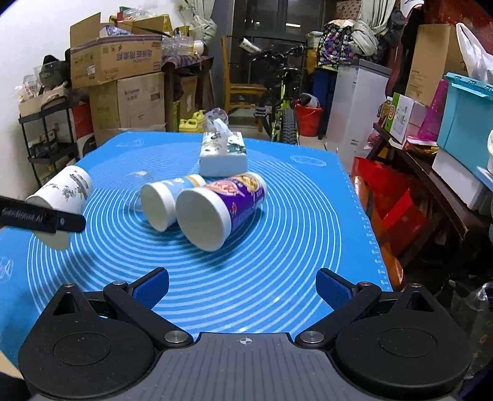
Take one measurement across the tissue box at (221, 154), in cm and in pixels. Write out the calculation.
Physical span ≈ 8.6 cm
Edge pixels: (199, 154), (246, 154)
Apparent span = 246 - 199 = 47 px
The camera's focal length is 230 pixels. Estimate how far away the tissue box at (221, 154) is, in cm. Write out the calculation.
Distance from the camera = focal length · physical span / apparent span = 230 · 8.6 / 47 = 42.1 cm
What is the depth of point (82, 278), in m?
0.23
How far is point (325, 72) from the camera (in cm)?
171.7
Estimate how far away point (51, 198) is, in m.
0.16
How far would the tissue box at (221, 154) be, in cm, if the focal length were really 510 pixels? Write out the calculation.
Distance from the camera = focal length · physical span / apparent span = 510 · 8.6 / 47 = 93.3 cm
